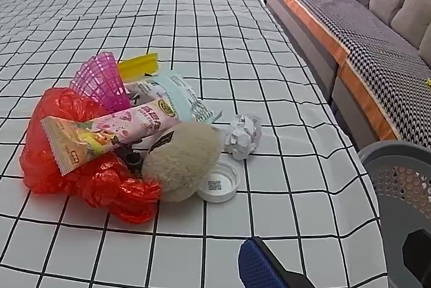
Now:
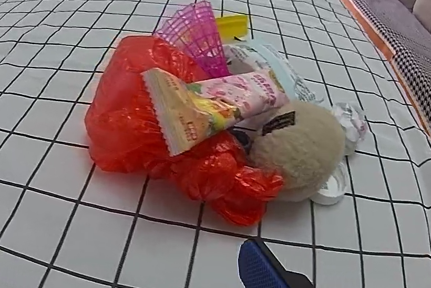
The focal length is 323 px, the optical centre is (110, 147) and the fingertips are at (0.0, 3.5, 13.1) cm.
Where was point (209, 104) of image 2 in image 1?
[91, 136]
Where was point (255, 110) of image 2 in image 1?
[136, 135]
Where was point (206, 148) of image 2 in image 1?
[94, 168]
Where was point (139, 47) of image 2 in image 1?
[51, 98]
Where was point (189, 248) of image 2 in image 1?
[97, 245]
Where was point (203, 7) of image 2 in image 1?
[103, 58]
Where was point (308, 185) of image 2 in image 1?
[181, 186]
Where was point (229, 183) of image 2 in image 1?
[114, 192]
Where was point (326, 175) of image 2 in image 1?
[198, 176]
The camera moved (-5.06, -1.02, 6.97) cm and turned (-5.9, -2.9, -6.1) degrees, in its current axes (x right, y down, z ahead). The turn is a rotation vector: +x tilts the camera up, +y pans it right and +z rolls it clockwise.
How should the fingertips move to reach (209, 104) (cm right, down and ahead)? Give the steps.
Match in image 1: (91, 136)
Lens distortion: small
Without the rotation = (91, 136) rotated by (5.9, 2.9, 6.1) degrees = (110, 101)
Disparity in x = 110 - 209 = -99 px
Pixels from centre = 110 - 110 = 0 px
Depth = (focal length · move right - pixels from centre · move ahead) / disparity = (323 · (-5.06) - 0 · 6.97) / (-99) = (-1634.38 - 0) / (-99) = -1634.38 / (-99) = 16.5 cm
Right of the camera ≈ 5.2 cm
Down from the camera ≈ -2.3 cm
Offset = (right, down, depth) - fingertips = (5.2, -2.3, 16.5) - (0.0, 3.5, 13.1) = (5.2, -5.8, 3.4) cm
Is that point where the fingertips would close? no
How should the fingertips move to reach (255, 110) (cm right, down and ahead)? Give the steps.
Match in image 1: (136, 135)
Lens distortion: too large to triangulate
Depth ≈ 17.4 cm
Right of the camera ≈ 8.4 cm
Down from the camera ≈ -2.2 cm
Offset = (right, down, depth) - fingertips = (8.4, -2.2, 17.4) - (0.0, 3.5, 13.1) = (8.4, -5.7, 4.3) cm
Is that point where the fingertips would close? no
